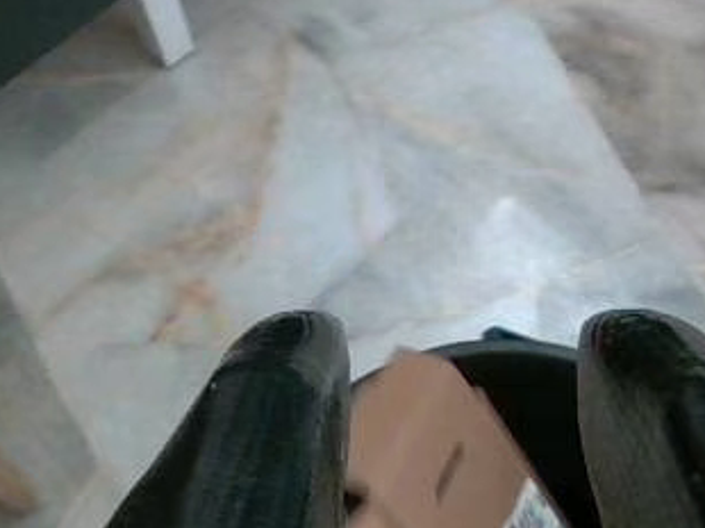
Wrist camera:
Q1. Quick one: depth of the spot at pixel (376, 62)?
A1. about 0.986 m

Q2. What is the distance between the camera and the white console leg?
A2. about 0.940 m

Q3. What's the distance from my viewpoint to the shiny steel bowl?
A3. not found

